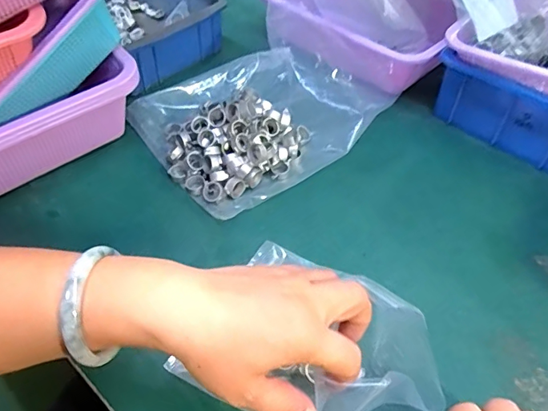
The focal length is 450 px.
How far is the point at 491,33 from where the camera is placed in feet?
1.636

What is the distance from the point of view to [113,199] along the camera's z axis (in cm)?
47.0

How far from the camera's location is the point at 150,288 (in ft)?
0.796

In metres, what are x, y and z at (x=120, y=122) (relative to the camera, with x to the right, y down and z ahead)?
(-0.168, -0.091, 0.493)

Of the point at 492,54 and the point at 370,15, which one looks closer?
the point at 492,54

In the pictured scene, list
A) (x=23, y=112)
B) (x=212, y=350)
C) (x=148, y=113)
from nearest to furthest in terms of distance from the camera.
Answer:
1. (x=212, y=350)
2. (x=23, y=112)
3. (x=148, y=113)

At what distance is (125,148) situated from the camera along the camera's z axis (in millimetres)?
507

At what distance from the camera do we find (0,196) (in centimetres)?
45.9

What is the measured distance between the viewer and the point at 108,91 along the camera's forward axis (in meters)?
0.440

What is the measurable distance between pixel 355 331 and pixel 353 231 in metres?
0.162

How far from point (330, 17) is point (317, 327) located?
43.4 centimetres

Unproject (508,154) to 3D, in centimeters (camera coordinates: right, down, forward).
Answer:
(26.5, -5.7, 51.9)

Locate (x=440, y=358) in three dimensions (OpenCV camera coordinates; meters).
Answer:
(0.132, 0.122, 0.361)

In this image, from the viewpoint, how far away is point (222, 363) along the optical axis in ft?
0.782

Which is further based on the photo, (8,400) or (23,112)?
(8,400)

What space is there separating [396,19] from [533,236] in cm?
29.7

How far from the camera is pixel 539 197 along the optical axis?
47.5cm

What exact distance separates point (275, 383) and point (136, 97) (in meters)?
0.413

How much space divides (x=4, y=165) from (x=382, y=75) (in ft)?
1.403

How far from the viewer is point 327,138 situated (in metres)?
0.525

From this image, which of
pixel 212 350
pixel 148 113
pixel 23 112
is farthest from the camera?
pixel 148 113

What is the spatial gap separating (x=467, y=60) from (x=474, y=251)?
208 mm
